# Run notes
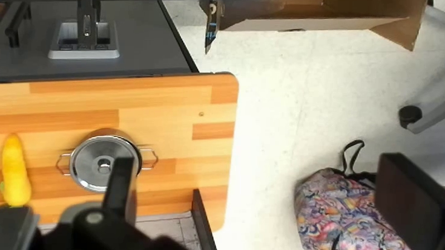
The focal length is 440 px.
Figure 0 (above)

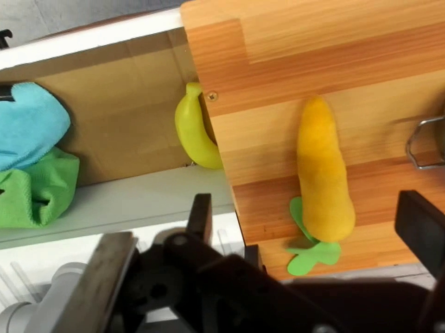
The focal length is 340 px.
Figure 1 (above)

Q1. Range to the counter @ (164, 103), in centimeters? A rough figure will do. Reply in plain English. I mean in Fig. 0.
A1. It's 62 centimetres away.

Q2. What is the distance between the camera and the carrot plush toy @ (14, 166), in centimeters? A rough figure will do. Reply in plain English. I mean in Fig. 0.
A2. Roughly 59 centimetres.

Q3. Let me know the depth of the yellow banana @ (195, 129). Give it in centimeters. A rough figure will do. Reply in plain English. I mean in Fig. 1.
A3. Around 33 centimetres.

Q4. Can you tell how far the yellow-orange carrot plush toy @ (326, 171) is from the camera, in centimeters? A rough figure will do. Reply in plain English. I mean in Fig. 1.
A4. Approximately 22 centimetres.

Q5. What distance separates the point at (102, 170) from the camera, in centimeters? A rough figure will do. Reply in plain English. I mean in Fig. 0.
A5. Roughly 62 centimetres from the viewpoint.

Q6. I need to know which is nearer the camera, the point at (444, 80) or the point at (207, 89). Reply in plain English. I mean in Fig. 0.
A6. The point at (207, 89) is closest.

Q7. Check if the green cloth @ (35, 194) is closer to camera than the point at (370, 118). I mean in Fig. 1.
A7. nope

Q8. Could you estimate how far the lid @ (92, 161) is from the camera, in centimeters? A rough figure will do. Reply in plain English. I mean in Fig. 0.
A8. Somewhere near 61 centimetres.

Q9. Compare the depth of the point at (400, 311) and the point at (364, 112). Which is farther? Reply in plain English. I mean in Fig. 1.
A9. I think the point at (364, 112).

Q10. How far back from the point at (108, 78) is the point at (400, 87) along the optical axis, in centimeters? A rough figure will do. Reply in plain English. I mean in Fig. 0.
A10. Approximately 80 centimetres.

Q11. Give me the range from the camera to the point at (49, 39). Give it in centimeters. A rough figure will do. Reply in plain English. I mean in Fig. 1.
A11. 25 centimetres, roughly.

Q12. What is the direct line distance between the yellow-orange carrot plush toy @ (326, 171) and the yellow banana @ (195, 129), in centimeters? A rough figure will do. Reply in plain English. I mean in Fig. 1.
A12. 15 centimetres

